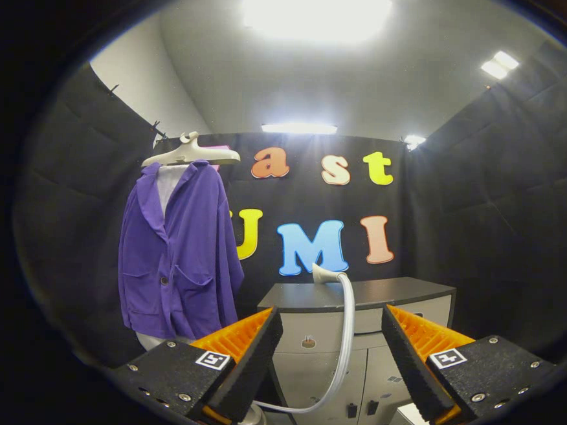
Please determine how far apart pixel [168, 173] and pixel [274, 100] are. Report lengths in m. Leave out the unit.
2.52
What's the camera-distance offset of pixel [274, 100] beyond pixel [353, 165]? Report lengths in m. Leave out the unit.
1.29
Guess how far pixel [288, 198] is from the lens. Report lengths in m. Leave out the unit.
1.17
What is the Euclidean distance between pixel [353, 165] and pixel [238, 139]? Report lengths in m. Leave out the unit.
0.78
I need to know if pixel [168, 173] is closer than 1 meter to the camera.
yes
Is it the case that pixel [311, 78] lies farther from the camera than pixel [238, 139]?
yes
